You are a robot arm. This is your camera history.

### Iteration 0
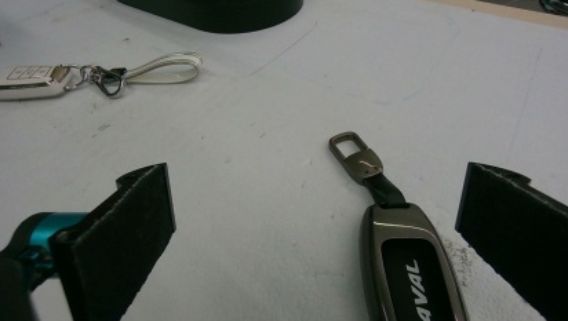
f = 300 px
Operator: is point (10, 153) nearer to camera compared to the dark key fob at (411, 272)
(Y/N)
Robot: N
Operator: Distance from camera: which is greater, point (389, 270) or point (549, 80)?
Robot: point (549, 80)
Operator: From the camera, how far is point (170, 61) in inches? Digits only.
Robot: 10.5

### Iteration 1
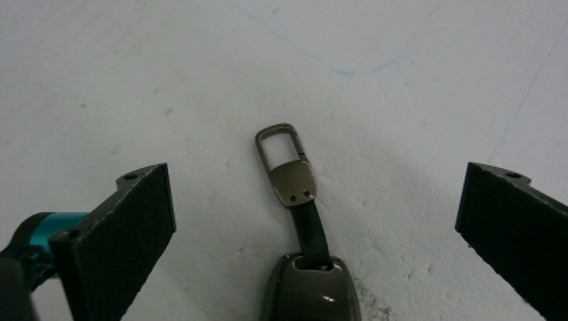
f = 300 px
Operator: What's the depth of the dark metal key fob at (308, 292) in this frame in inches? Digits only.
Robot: 4.5
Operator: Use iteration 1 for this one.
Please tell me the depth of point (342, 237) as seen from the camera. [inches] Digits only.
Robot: 5.5

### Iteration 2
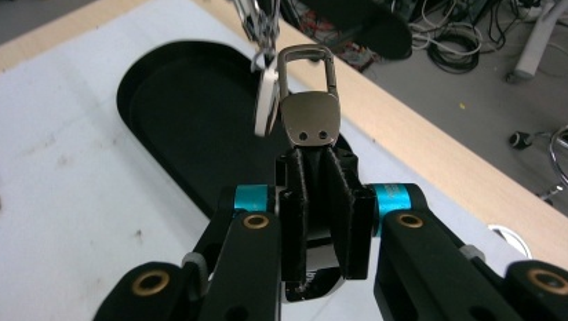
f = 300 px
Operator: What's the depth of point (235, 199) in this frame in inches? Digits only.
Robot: 3.5
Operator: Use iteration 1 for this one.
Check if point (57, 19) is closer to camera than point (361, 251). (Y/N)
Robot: N
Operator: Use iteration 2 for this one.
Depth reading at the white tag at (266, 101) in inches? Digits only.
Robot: 9.3
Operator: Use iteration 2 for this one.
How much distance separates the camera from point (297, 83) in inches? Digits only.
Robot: 15.2
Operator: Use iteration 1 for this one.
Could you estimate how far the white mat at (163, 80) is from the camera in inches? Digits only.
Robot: 6.3
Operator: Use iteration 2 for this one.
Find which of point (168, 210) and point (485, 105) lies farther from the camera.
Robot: point (485, 105)
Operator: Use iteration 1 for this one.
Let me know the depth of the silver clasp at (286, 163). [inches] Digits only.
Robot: 5.6
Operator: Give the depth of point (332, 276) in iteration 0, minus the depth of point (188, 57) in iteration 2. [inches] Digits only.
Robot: -9.3
